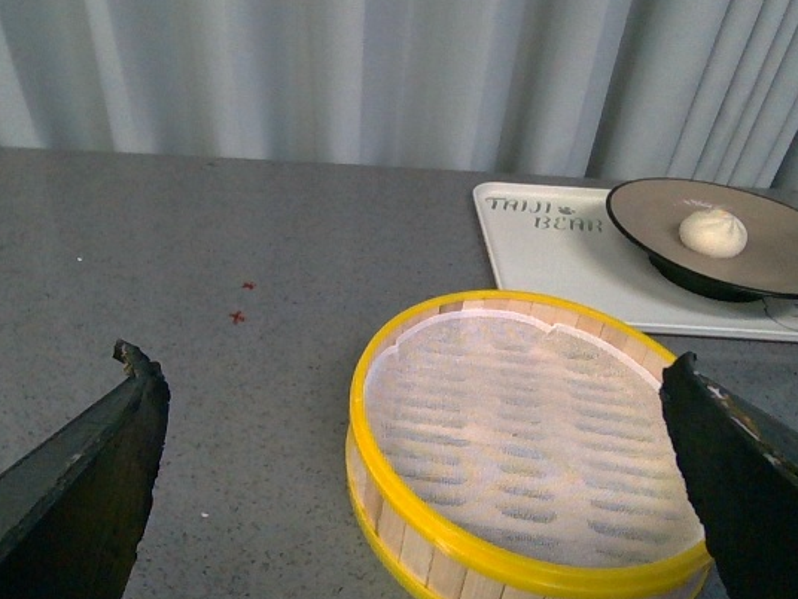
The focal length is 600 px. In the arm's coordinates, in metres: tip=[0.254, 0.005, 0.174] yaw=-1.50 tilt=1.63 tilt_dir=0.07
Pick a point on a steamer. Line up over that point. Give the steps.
Steamer: pixel (521, 444)
Spot straight below the gripper: below the image
Gap right in the image ≈ 0.099 m
Gap up in the image ≈ 0.195 m
Image right, in the arm's axes = (cos(yaw), sin(yaw)) = (cos(-1.50), sin(-1.50)) = (0.071, -0.997)
Image up, in the arm's axes = (-sin(yaw), cos(yaw)) = (0.997, 0.071)
Move = gap right * image right + gap up * image up = 0.099 * (0.071, -0.997) + 0.195 * (0.997, 0.071) = (0.201, -0.085) m
Goal = tip + move = (0.254, 0.005) + (0.201, -0.085) = (0.455, -0.080) m
Length of the move = sqrt(0.201^2 + (-0.085)^2) = 0.218 m
Lined up to begin with (within 0.02 m)? 0.218 >= 0.02, so no
